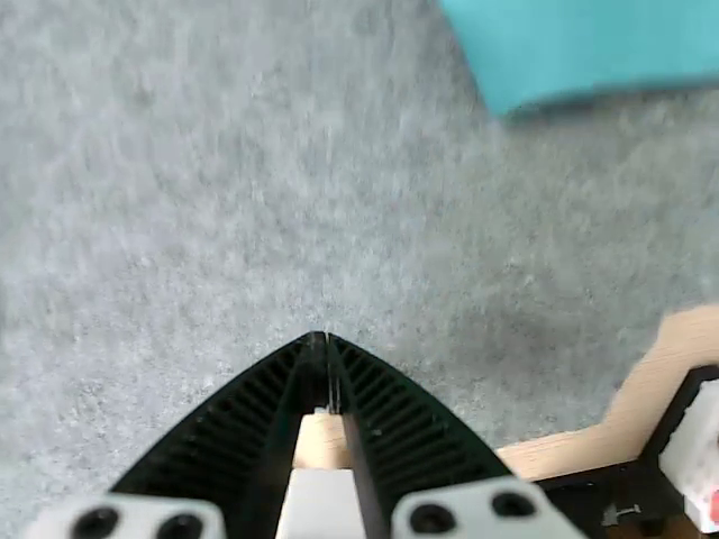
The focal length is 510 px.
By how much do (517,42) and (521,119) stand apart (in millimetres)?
32

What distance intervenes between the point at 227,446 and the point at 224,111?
16.3 centimetres

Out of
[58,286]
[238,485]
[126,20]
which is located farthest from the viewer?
[58,286]

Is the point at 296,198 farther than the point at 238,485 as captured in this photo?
Yes

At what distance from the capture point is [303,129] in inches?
8.68

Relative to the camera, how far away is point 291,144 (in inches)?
8.76

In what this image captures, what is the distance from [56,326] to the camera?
253 millimetres

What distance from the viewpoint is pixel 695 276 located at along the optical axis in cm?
24.1

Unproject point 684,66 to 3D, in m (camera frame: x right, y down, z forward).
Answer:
(0.137, -0.080, 0.205)

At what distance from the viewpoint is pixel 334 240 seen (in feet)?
0.776

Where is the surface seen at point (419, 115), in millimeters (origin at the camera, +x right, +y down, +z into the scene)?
(32, -64, 218)

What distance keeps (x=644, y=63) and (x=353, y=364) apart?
7.00 inches

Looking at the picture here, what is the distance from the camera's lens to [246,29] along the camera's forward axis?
0.208 meters

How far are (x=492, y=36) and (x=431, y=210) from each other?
7.4cm

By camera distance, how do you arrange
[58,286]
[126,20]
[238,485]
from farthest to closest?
1. [58,286]
2. [126,20]
3. [238,485]

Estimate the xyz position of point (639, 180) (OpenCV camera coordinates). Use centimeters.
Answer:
(13.0, -3.7, 22.7)

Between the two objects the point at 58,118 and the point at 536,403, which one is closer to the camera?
the point at 58,118

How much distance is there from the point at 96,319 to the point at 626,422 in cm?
27.4

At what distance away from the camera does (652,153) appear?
22.3 cm

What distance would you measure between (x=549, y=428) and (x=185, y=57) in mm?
249

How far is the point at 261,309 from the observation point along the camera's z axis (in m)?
0.248

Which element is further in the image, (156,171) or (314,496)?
(314,496)

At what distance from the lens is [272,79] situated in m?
0.214
